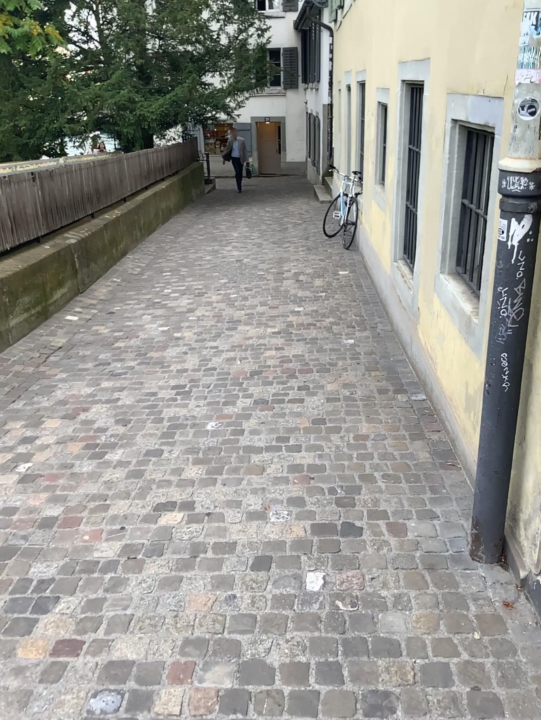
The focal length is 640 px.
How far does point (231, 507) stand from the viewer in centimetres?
273

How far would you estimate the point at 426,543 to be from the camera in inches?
94.6

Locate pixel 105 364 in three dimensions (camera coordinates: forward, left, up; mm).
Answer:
(4554, 1170, -33)

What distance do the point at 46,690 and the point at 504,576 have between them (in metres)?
1.50

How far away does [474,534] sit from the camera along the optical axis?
236cm

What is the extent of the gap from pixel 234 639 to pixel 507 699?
80cm

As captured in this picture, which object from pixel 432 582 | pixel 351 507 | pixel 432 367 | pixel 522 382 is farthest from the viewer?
pixel 432 367

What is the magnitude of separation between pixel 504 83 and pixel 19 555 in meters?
2.53

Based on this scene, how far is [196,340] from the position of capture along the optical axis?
4980 millimetres

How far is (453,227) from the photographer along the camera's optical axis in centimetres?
333

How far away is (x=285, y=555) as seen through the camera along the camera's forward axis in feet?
7.87

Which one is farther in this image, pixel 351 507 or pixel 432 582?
pixel 351 507

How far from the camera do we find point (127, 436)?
3.45 m

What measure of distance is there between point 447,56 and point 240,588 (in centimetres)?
257

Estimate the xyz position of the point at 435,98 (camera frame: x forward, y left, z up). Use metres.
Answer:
(3.41, -0.89, 1.41)

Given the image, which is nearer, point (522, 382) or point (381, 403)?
point (522, 382)

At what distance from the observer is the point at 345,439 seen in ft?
10.7

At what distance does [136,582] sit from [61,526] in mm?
542

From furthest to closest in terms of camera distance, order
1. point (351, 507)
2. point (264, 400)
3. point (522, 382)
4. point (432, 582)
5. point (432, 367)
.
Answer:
point (264, 400)
point (432, 367)
point (351, 507)
point (432, 582)
point (522, 382)

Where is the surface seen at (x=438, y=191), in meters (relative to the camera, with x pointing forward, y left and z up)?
(3.51, -0.93, 0.94)

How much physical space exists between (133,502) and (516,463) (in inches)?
62.9

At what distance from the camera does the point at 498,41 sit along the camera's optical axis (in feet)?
7.87
